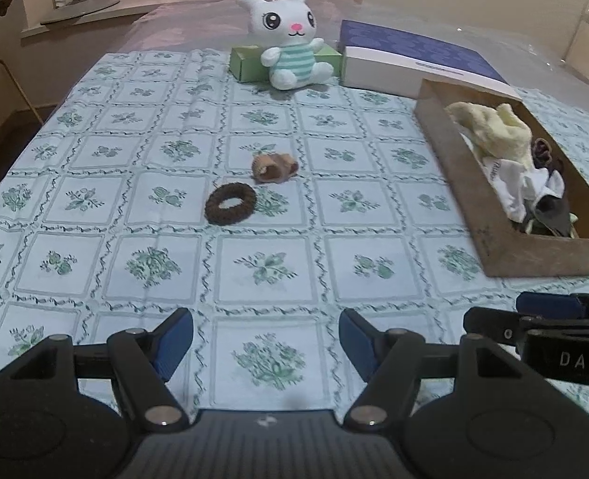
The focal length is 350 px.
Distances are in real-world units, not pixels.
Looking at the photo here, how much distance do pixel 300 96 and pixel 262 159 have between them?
22.3 cm

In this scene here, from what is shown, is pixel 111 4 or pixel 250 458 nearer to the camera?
pixel 250 458

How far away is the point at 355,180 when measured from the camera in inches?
15.68

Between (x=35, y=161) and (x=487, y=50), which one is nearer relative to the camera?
(x=35, y=161)

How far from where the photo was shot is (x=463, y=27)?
113.8 cm

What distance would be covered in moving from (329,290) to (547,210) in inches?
12.22

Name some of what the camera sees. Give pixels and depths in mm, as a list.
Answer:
- green box [246, 64]: 525 mm
- purple-topped box [417, 54]: 584 mm
- tan scrunchie [275, 166]: 367 mm
- plush rabbit [290, 42]: 483 mm
- tablecloth [135, 233]: 311 mm
- dark brown scrunchie [230, 203]: 350 mm

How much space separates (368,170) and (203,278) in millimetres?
238

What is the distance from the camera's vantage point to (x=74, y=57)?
112.7 centimetres

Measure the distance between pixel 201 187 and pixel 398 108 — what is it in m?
0.363

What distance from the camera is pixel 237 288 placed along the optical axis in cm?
28.7

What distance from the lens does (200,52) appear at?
0.623 m

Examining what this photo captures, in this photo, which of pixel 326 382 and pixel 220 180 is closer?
pixel 326 382

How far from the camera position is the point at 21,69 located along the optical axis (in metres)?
1.087

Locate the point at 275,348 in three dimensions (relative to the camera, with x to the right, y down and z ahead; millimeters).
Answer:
(-14, 82, 256)

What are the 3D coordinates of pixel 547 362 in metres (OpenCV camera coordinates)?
(0.122, 0.059, 0.127)

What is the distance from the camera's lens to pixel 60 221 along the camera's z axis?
0.307 metres

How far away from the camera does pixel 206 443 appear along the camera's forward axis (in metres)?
0.053
